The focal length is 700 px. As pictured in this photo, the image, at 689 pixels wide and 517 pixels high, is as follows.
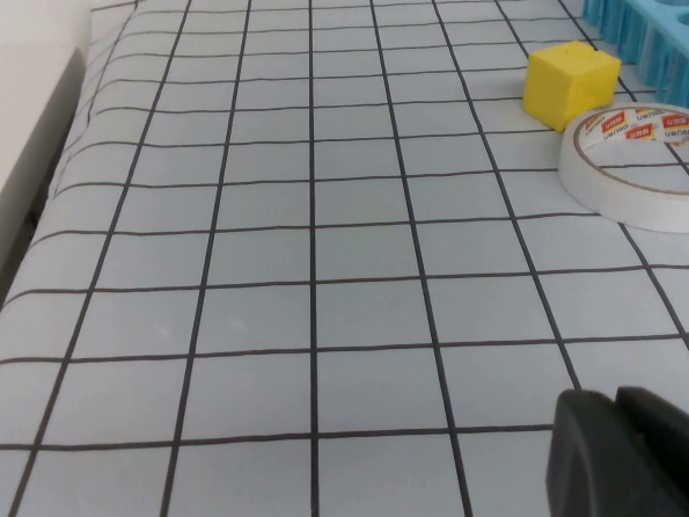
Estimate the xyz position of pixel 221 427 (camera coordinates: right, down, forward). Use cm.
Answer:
(-4.5, 6.2, 26.0)

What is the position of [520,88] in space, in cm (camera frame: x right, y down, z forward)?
(11.6, -11.2, 47.0)

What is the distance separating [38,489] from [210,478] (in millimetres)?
58

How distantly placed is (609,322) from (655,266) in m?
0.048

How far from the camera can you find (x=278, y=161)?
1.332ft

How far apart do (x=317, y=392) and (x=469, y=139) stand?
210 millimetres

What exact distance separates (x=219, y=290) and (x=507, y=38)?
33.3 cm

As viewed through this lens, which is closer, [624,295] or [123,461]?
[123,461]

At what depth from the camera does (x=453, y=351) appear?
0.288 m

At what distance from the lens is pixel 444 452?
25.0 cm

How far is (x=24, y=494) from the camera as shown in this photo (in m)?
0.240

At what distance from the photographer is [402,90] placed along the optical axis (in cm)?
47.2

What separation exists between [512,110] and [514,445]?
0.255 meters

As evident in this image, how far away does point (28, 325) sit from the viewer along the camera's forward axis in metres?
0.304

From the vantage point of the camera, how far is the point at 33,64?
63.0 centimetres

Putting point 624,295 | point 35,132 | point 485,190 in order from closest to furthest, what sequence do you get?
point 624,295, point 485,190, point 35,132

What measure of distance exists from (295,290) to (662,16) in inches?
11.11

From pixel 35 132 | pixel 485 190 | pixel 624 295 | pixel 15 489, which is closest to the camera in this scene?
pixel 15 489

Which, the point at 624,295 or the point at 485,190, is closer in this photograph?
the point at 624,295

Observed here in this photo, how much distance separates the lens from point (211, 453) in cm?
25.1

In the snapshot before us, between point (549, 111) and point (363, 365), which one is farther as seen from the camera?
point (549, 111)

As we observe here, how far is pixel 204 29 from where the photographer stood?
1.853ft

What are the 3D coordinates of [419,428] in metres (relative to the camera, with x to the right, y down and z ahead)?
(0.028, 0.062, 0.258)
